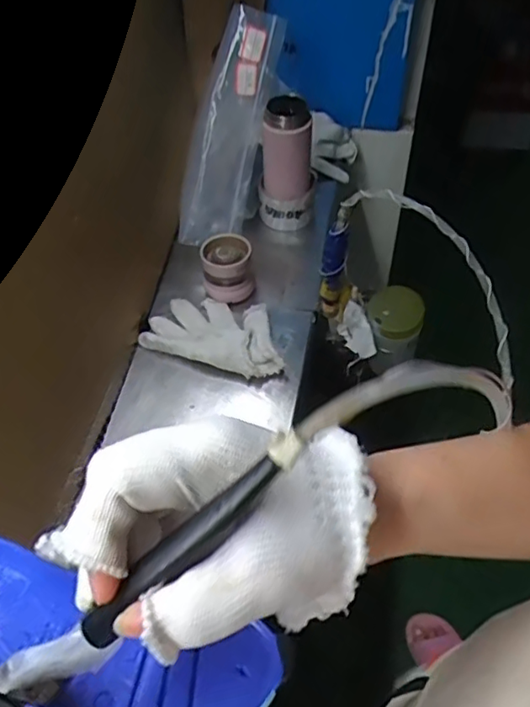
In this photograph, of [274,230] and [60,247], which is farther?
[274,230]

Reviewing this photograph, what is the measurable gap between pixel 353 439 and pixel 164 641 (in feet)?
0.332

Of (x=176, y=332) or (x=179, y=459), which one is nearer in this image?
(x=179, y=459)

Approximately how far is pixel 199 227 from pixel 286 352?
0.220m

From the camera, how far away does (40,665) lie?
0.225 metres

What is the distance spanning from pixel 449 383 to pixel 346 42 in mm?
843

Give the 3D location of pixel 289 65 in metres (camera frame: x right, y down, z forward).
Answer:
(0.040, -0.461, 0.937)

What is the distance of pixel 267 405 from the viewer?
688mm

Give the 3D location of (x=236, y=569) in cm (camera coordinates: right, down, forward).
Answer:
(-1.0, 7.6, 20.9)

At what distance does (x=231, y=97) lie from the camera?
29.09 inches

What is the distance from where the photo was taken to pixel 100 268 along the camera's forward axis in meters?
0.758

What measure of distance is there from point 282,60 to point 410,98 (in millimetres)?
221

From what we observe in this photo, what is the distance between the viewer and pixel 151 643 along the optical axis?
198 mm

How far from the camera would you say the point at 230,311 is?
0.773 metres

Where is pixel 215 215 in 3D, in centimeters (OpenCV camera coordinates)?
(-7.3, -20.5, 86.9)

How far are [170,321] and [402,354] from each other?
1.057ft

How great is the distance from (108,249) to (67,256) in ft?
0.172

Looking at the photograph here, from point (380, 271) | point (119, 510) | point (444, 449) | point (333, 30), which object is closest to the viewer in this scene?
point (119, 510)

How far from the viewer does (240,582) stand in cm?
20.7

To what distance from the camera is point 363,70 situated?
0.929 meters

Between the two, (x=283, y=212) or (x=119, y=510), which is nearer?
(x=119, y=510)

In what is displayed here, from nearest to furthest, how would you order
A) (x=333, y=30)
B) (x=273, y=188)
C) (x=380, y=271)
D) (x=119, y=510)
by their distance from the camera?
1. (x=119, y=510)
2. (x=273, y=188)
3. (x=333, y=30)
4. (x=380, y=271)

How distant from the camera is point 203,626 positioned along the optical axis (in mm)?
203
